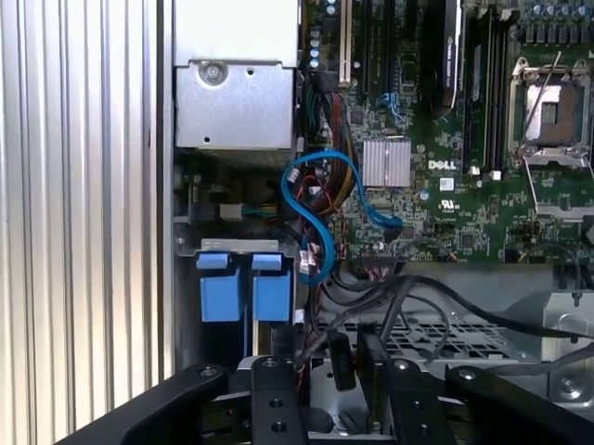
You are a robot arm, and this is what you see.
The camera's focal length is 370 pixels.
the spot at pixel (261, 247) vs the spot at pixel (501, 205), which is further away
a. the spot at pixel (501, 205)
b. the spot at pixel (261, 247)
a.
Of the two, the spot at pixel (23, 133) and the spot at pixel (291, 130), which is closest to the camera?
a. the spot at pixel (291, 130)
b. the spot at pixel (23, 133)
a.
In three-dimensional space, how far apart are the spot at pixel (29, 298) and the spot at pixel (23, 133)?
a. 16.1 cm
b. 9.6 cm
a.
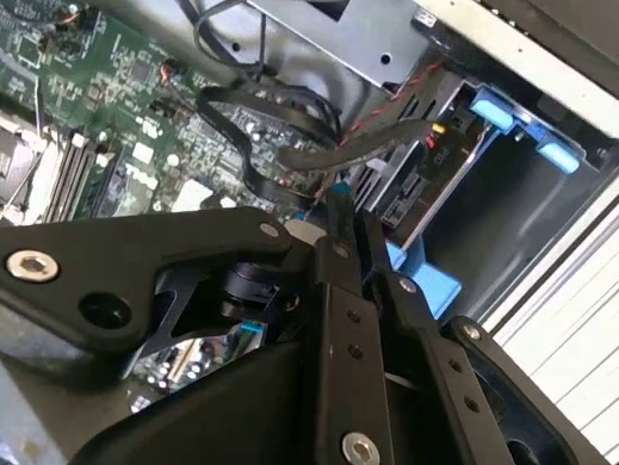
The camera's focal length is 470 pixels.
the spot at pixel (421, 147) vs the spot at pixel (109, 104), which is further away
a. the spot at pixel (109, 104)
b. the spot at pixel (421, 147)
a.
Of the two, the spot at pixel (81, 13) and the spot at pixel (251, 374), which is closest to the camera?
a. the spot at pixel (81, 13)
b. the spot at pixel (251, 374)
b.
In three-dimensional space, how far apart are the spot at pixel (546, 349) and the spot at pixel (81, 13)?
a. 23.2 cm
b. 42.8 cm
b.
